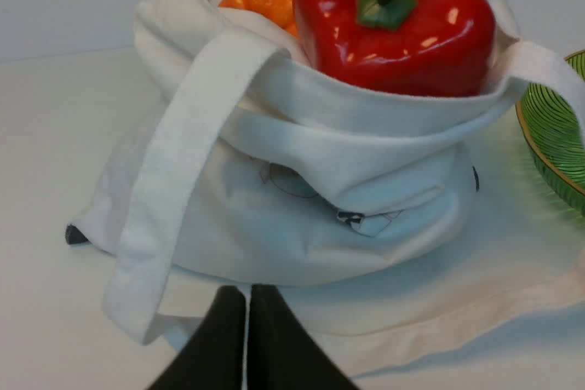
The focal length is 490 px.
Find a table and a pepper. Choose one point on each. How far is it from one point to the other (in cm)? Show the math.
Table: at (418, 293), depth ~ 29.1 cm
Pepper: at (394, 42), depth ~ 19.2 cm
Gap across the image ~ 12.5 cm
Depth gap = 29.1 - 19.2 = 9.9 cm
Total distance = sqrt(gap across the image**2 + depth gap**2) = sqrt(12.5**2 + 9.9**2) = 15.9 cm
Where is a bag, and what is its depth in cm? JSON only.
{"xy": [311, 225], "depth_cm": 26.2}
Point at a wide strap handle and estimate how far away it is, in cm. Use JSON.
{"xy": [179, 177], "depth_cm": 17.3}
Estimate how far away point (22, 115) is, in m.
0.457
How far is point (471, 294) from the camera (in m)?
0.290
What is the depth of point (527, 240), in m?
0.319
